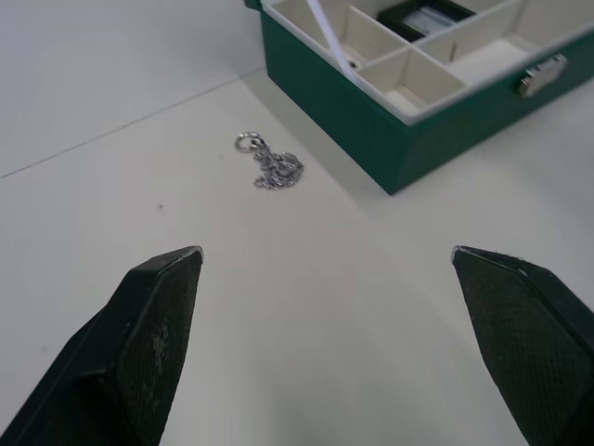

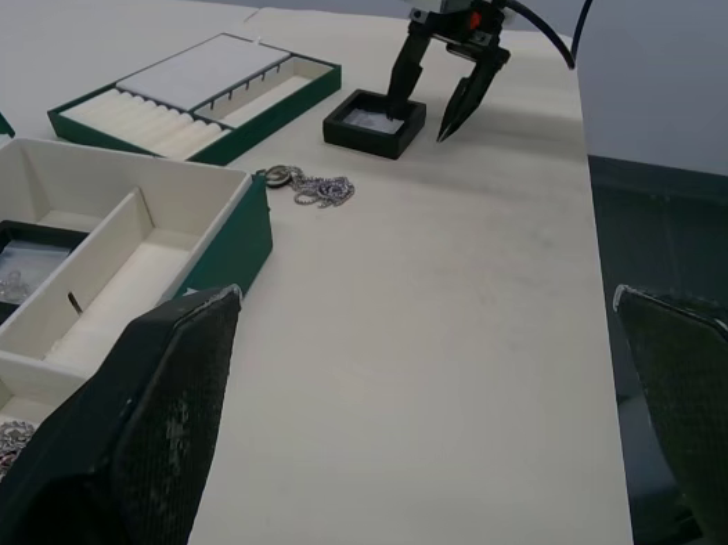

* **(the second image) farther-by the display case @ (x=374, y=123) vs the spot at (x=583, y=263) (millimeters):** 114
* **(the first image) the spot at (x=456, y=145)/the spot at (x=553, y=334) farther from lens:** spot at (x=456, y=145)
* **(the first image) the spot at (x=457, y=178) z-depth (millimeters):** 254
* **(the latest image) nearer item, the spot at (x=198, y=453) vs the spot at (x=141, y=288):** spot at (x=198, y=453)
